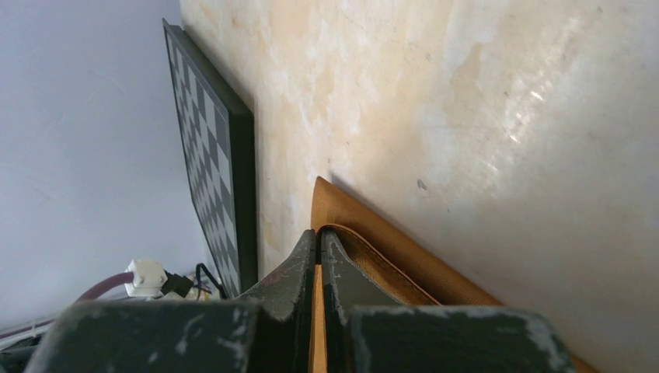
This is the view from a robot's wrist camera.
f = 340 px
Query: How far away does the spot at (625,281) sit from the point where this was shot? Give it in cm. Answer in JSON.
Result: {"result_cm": 6.7}
Query: Which is the more distant of the spot at (188,54) and the spot at (272,129)? Answer in JSON.
Result: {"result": "spot at (188,54)"}
Query: Give the depth of the spot at (223,137) relative to the camera. Give it in cm. Answer in JSON.
Result: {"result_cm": 27.5}
